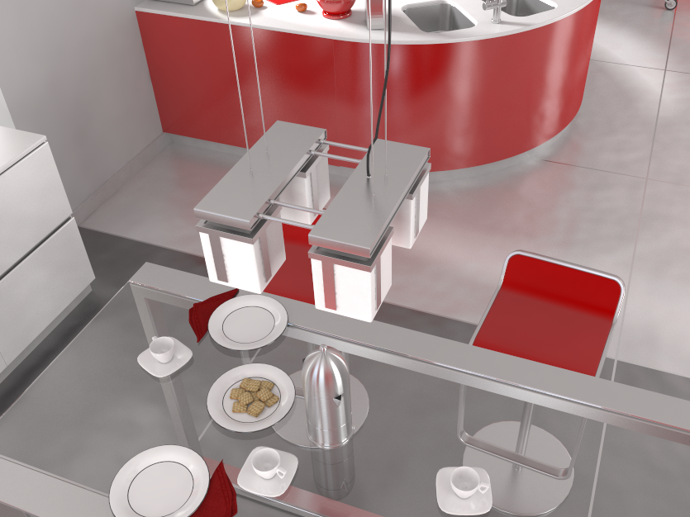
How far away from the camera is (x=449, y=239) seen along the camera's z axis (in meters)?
3.85

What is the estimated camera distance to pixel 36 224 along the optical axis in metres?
3.14

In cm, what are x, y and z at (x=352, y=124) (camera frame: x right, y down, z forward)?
(4, -74, 405)

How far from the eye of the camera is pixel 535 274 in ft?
7.91

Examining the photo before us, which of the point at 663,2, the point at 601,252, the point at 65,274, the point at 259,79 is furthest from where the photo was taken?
the point at 663,2

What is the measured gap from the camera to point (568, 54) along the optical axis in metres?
4.10

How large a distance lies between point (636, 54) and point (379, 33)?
269 cm

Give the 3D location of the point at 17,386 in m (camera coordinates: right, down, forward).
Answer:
(-1.40, 0.55, 3.19)

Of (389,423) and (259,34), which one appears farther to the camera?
(259,34)

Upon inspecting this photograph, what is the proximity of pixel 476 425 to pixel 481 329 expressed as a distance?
0.63 metres

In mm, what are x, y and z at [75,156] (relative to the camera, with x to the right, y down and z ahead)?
(-1431, -542, 3965)

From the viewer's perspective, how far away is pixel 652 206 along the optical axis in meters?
4.01

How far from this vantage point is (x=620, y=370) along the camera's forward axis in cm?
311

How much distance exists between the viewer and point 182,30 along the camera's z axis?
4.11 m

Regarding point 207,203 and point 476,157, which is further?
point 476,157

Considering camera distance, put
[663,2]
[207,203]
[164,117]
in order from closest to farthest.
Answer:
[207,203], [164,117], [663,2]

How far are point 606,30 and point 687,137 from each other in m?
1.66

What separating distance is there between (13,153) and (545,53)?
2.68m

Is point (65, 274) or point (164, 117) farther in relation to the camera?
point (164, 117)

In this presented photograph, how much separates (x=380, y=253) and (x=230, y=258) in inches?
10.2

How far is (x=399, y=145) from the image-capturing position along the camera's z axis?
1.30 metres

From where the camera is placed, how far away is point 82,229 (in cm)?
405

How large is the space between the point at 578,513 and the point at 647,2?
5869mm
